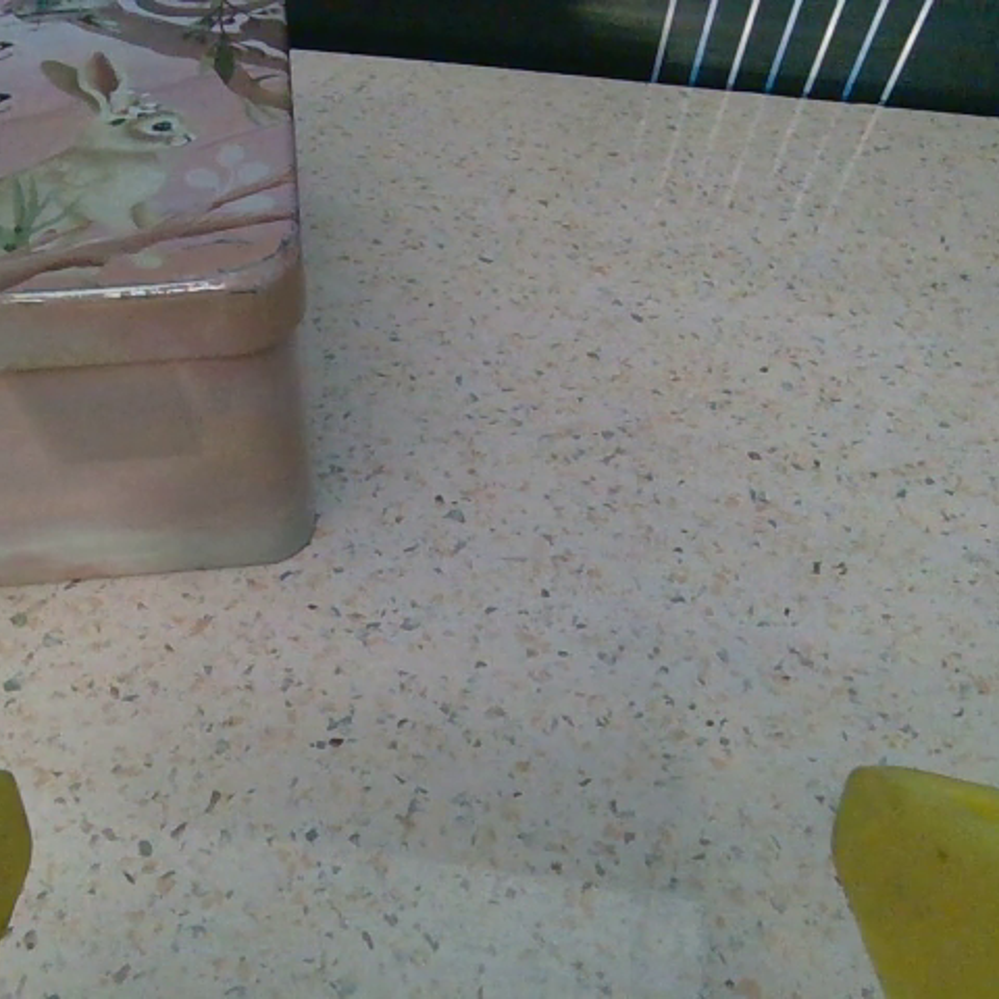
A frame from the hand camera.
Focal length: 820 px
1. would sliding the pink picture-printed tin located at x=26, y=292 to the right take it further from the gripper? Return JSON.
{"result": false}
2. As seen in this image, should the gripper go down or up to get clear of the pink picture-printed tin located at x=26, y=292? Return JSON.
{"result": "down"}
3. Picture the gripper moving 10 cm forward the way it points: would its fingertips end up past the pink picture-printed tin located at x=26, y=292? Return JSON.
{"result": true}
